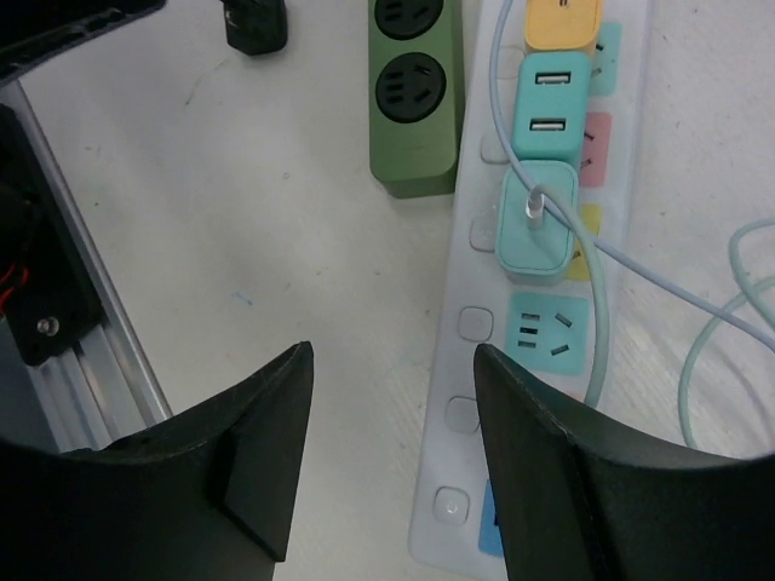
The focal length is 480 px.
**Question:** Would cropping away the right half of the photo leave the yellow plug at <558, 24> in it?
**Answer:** No.

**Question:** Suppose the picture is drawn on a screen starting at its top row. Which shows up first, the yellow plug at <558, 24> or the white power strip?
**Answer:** The yellow plug.

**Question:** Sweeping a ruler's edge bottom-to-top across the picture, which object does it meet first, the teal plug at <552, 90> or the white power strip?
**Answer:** The white power strip.

